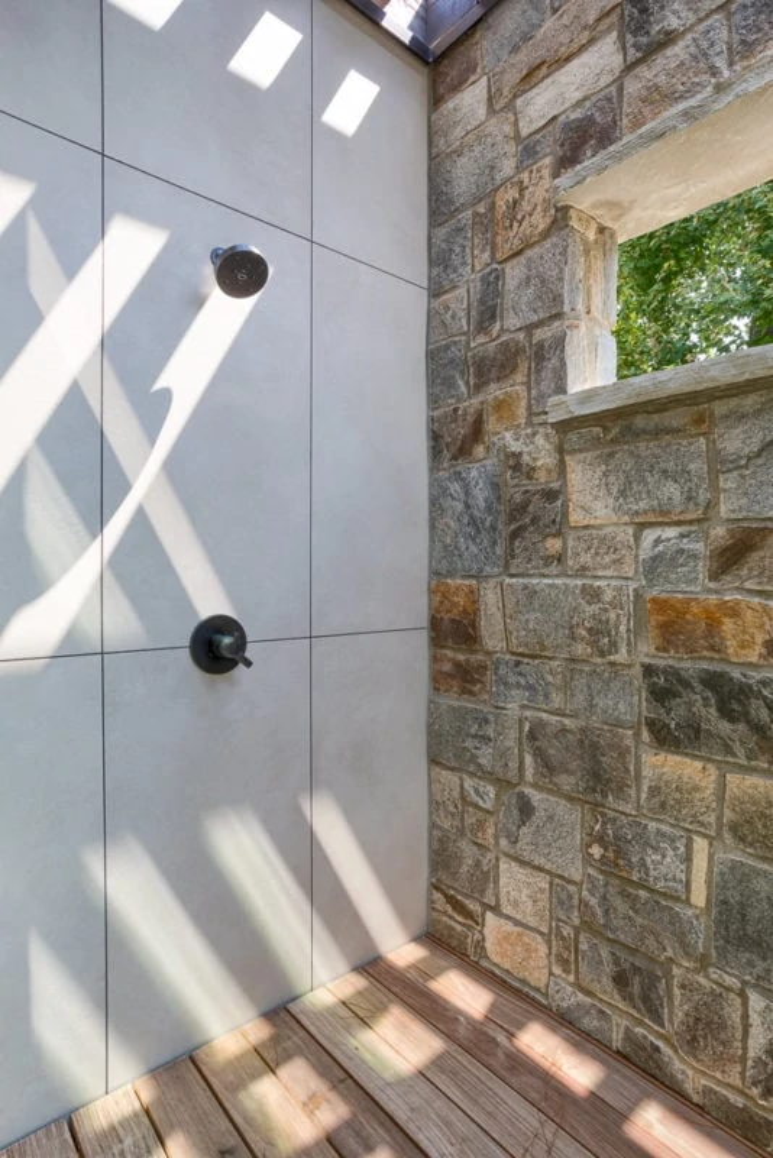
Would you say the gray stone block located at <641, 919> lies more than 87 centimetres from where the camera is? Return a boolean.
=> true
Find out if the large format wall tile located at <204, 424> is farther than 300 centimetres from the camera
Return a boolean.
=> false
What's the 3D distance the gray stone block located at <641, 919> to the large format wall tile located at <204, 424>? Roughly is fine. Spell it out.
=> one hundred fifty-eight centimetres
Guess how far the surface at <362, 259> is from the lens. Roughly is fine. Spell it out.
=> two hundred four centimetres
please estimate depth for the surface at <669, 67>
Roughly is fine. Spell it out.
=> one hundred sixty-three centimetres
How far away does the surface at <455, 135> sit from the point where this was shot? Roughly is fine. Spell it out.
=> two hundred thirteen centimetres
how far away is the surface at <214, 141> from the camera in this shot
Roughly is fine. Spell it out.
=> one hundred seventy-five centimetres
